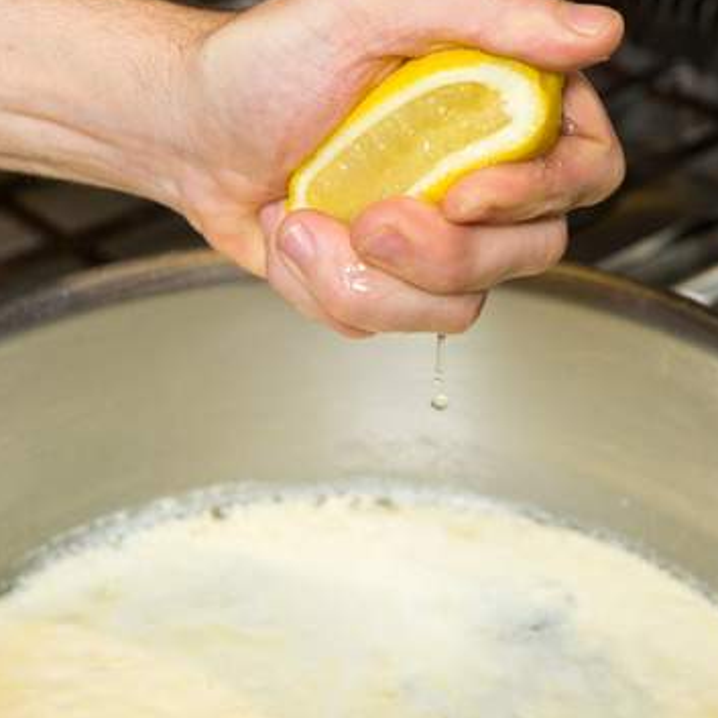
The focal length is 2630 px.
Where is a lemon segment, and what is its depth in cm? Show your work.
Position in the image: (430, 131)
Endpoints: (289, 190), (562, 76)
Size in pixels = sqrt((562 - 289)^2 + (190 - 76)^2) = 296 px
True size ≈ 6.8 cm
Depth = focal length * true size / size in pixels = 2630 * 6.8 / 296 = 60.4 cm
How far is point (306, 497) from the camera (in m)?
0.77
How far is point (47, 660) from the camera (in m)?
0.70
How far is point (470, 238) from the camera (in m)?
0.61
